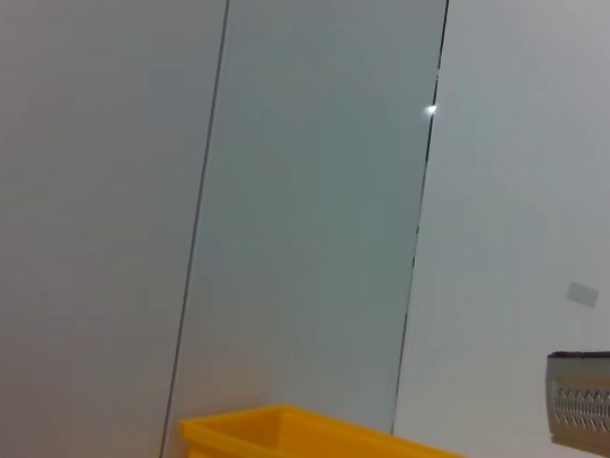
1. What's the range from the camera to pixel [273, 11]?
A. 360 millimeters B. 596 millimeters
B
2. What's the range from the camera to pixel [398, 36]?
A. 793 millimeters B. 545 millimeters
A
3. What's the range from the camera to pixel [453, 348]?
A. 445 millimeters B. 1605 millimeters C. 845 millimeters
C
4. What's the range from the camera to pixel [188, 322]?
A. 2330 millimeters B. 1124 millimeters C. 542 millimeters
C
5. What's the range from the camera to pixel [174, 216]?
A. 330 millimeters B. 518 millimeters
B
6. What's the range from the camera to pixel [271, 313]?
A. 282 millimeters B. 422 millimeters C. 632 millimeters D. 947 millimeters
C
